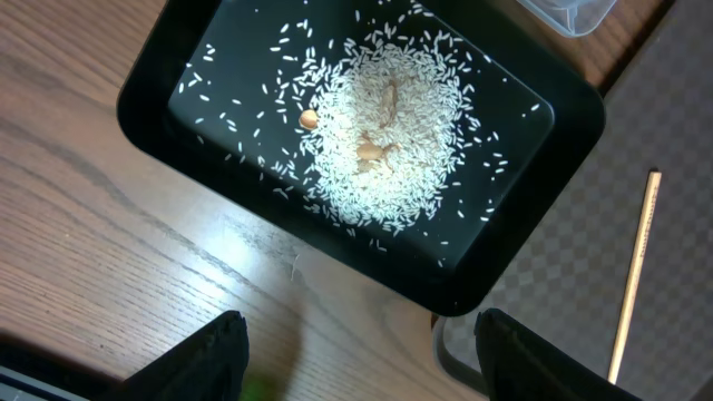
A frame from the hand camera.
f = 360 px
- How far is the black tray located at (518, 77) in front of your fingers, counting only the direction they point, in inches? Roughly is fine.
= 8
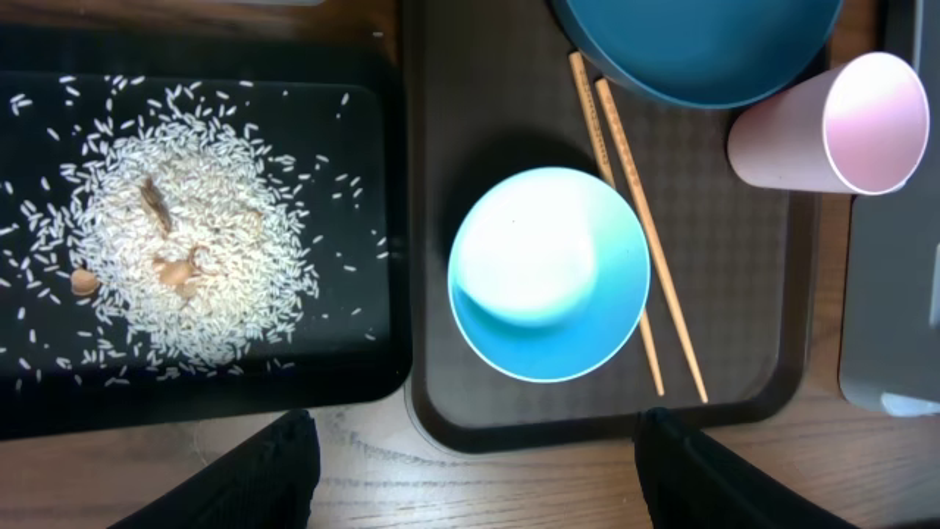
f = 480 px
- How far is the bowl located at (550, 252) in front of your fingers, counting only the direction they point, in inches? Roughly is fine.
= 8
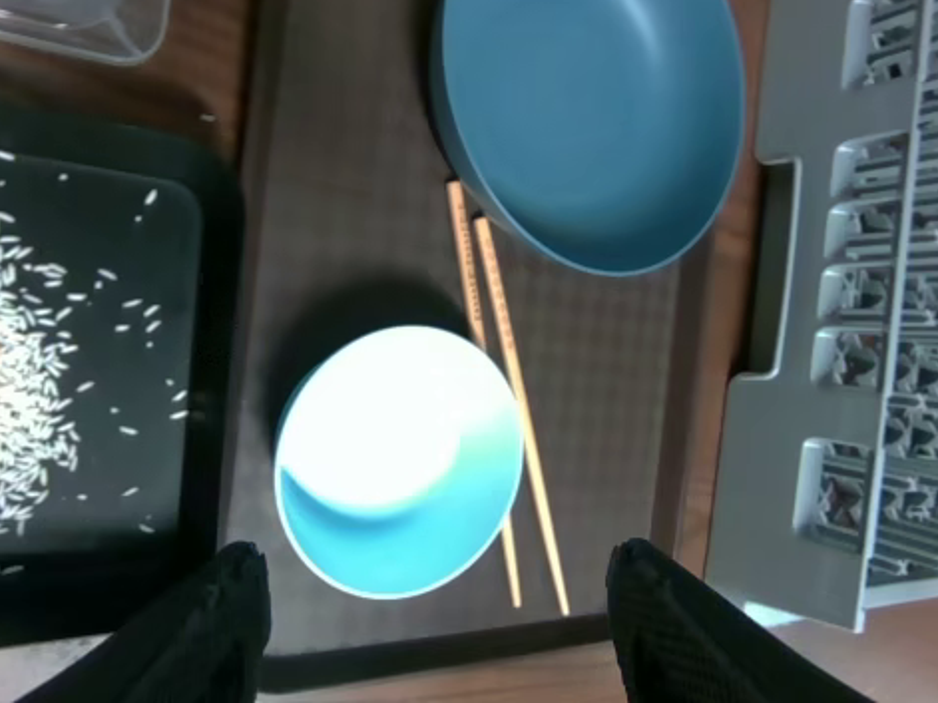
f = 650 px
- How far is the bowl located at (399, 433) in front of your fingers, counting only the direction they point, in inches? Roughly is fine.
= 8
